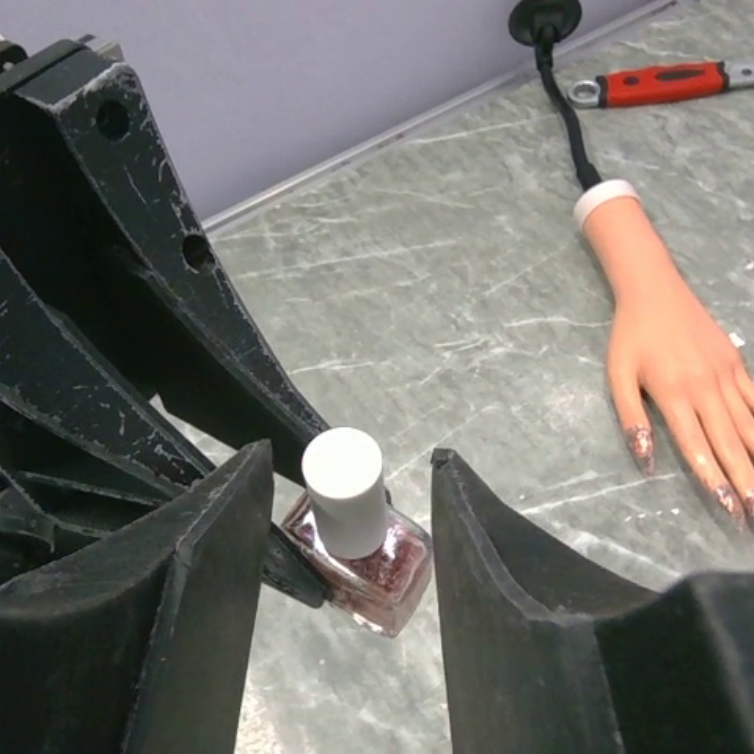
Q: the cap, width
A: 15 mm.
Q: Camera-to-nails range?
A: 400 mm.
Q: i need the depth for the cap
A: 132 mm.
